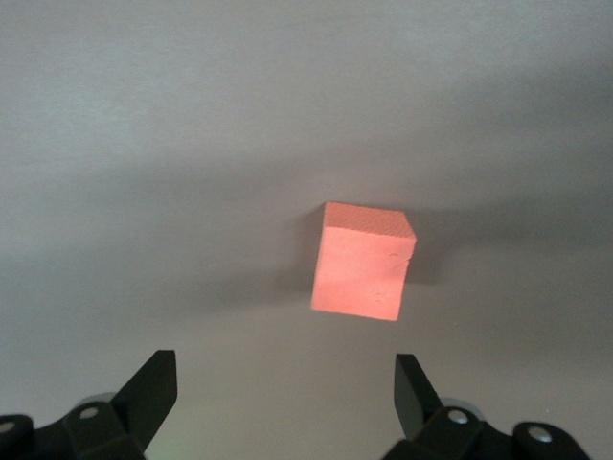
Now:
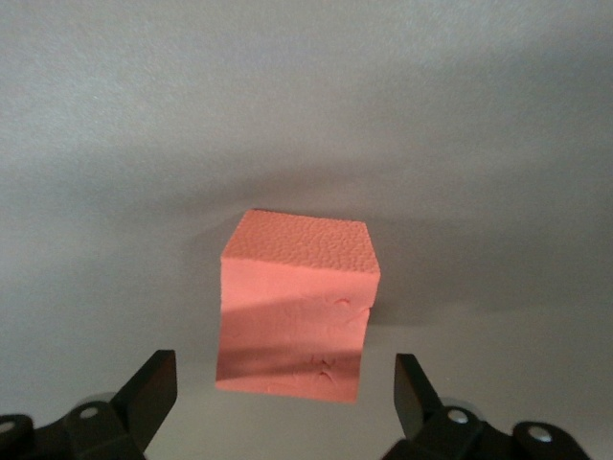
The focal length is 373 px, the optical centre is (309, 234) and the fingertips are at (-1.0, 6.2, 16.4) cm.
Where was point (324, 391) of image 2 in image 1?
[377, 312]
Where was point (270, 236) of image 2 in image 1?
[347, 217]
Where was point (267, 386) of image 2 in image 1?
[343, 307]
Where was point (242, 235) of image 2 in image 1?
[331, 216]
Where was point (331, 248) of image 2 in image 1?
[386, 225]
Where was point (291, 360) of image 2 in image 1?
[359, 291]
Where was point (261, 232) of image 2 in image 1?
[342, 214]
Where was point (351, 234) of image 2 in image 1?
[395, 218]
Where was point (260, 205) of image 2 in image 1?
[334, 199]
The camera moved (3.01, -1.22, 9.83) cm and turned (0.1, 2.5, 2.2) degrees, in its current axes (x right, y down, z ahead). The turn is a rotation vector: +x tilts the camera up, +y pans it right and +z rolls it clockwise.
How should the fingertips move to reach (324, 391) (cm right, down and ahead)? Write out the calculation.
In image 1: (377, 312)
Lens distortion: small
Corrected for the turn = (377, 312) rotated by (-0.1, -2.5, -2.2) degrees = (363, 310)
Disparity in y = 310 - 391 = -81 px
Pixels from centre = 310 - 234 = 76 px
Depth = (focal length * move down - pixels from centre * move ahead) / disparity = (373 * (-1.22) - 76 * 9.83) / (-81) = (-455.06 - 747.08) / (-81) = -1202.14 / (-81) = 14.8 cm
Right of the camera = (x - centre x) * depth / focal length = (324 - 309) * 14.8 / 373 = 0.6 cm
Down from the camera = (y - centre y) * depth / focal length = (391 - 234) * 14.8 / 373 = 6.2 cm
From the fingertips = (right, down, depth) - fingertips = (0.6, 6.2, 14.8) - (-1.0, 6.2, 16.4) = (1.6, 0.0, -1.6) cm
Between the fingers? yes
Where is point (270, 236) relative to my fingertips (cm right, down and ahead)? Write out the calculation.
In image 1: (347, 217)
Lens distortion: small
Corrected for the turn = (347, 217) rotated by (-0.1, -2.5, -2.2) degrees = (330, 217)
Disparity in x = 330 - 270 = 60 px
Pixels from centre = 330 - 309 = 21 px
Depth = (focal length * move right - pixels from centre * move ahead) / disparity = (373 * 3.01 - 21 * 9.83) / 60 = (1122.73 - 206.43) / 60 = 916.3 / 60 = 15.3 cm
Right of the camera = (x - centre x) * depth / focal length = (270 - 309) * 15.3 / 373 = -1.6 cm
Down from the camera = (y - centre y) * depth / focal length = (236 - 234) * 15.3 / 373 = 0.1 cm
From the fingertips = (right, down, depth) - fingertips = (-1.6, 0.1, 15.3) - (-1.0, 6.2, 16.4) = (-0.6, -6.1, -1.1) cm
Between the fingers? no
